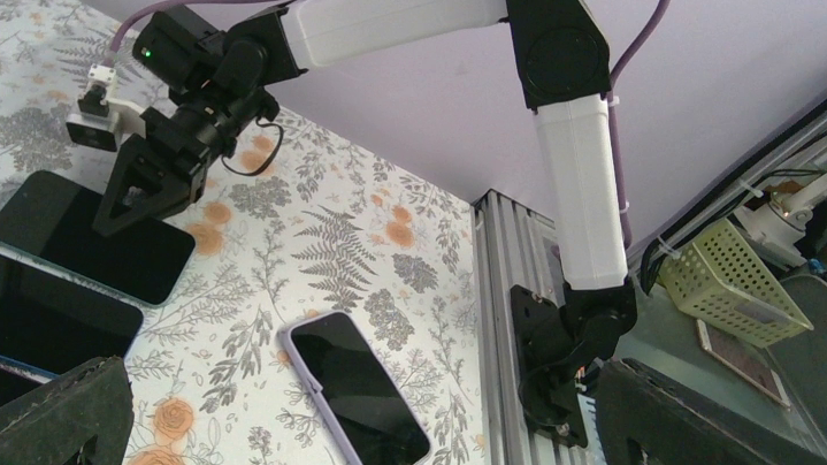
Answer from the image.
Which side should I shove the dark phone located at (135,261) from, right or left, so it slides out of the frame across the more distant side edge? left
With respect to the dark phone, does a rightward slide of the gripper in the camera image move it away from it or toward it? away from it
